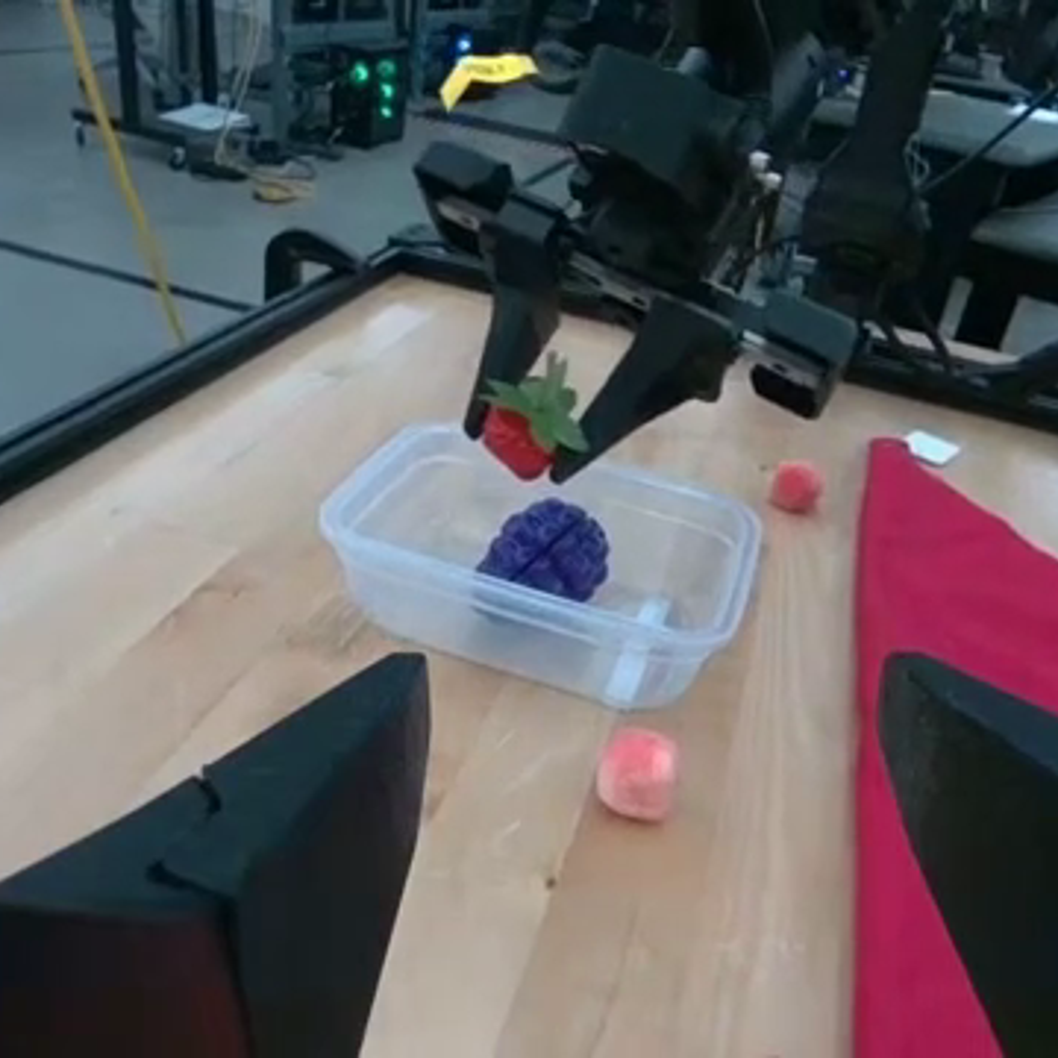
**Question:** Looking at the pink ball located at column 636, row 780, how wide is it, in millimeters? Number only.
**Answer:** 26

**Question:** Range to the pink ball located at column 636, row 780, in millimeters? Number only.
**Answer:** 325

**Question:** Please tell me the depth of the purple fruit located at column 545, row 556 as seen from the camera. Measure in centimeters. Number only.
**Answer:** 39.8

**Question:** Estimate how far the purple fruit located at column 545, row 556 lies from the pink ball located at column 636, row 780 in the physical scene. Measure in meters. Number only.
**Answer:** 0.110

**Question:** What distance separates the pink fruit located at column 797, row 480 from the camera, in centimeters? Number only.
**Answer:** 54.5

